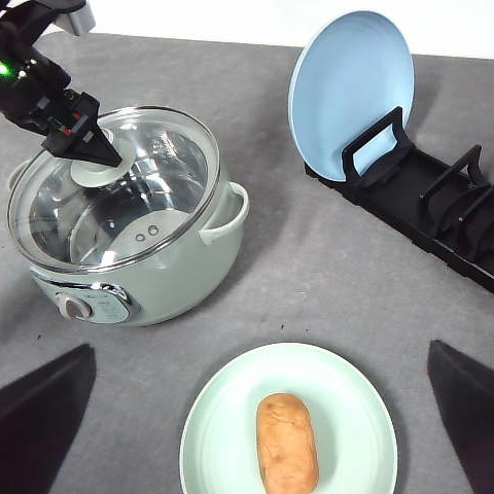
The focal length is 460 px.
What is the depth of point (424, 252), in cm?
55.1
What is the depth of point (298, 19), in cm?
80.6
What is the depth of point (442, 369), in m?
0.107
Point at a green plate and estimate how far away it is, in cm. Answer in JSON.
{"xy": [352, 426], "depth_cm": 44.4}
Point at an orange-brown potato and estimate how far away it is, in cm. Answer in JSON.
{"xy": [286, 439], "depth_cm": 40.3}
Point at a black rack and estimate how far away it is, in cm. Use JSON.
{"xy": [475, 223], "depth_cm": 53.3}
